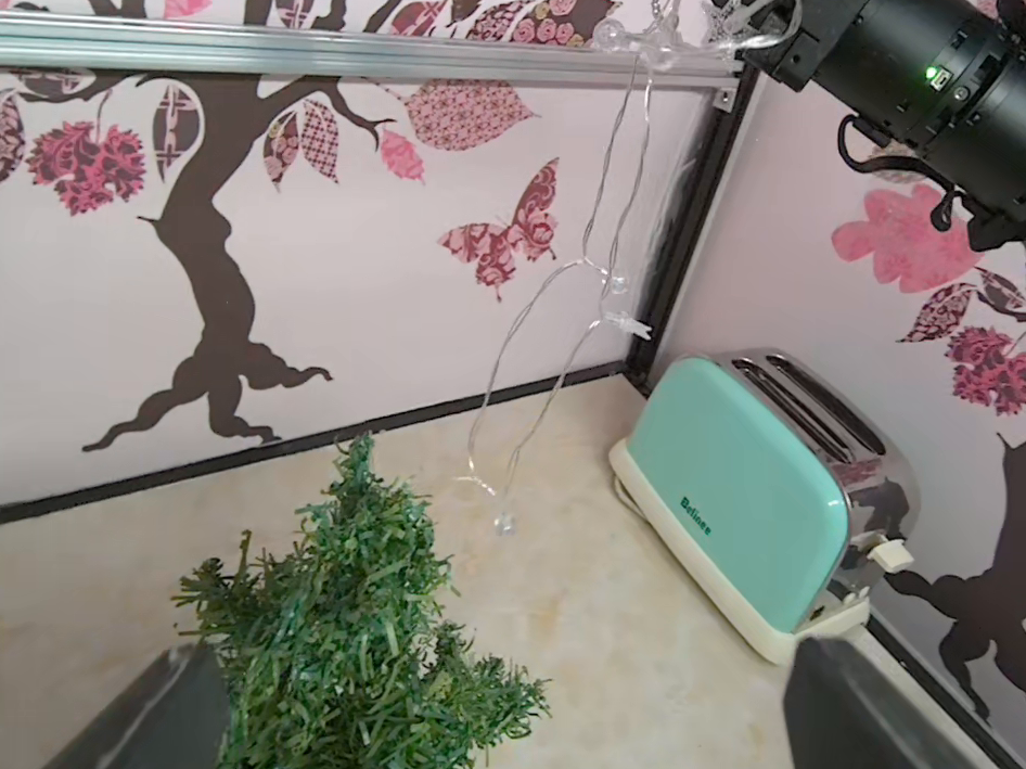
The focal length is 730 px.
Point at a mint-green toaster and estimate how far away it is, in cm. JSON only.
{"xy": [768, 485], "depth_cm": 70.9}
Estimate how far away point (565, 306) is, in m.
1.022
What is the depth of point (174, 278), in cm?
69.1
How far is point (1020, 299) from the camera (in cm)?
70.9
